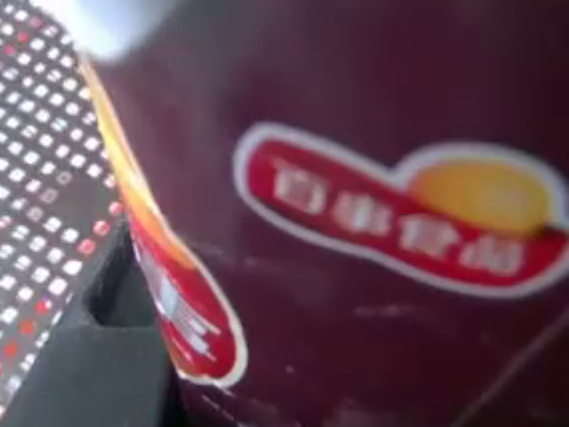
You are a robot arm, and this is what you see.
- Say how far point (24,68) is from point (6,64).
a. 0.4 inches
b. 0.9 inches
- a. 0.4 inches
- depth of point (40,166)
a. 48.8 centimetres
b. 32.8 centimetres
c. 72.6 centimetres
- b. 32.8 centimetres
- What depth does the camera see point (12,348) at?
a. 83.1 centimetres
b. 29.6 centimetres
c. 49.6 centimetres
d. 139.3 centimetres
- b. 29.6 centimetres
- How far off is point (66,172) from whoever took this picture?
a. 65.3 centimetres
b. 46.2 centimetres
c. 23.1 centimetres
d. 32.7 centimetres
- d. 32.7 centimetres
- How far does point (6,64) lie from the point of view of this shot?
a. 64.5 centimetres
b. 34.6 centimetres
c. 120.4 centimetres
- b. 34.6 centimetres
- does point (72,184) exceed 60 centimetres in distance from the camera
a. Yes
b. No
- b. No
